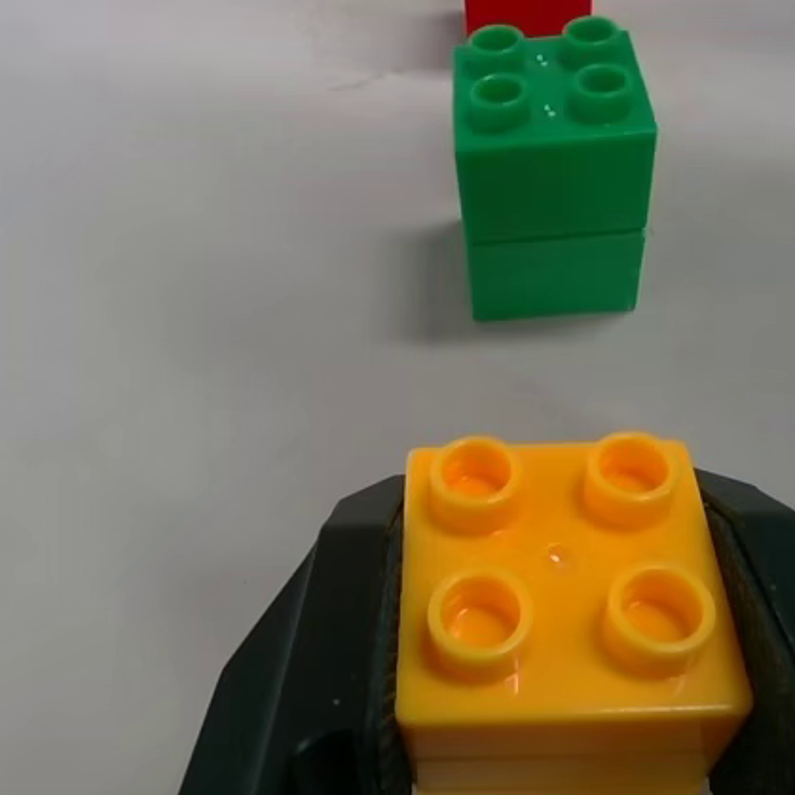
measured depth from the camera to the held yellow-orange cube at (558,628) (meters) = 0.071
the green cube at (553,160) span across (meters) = 0.029
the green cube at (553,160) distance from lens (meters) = 0.111
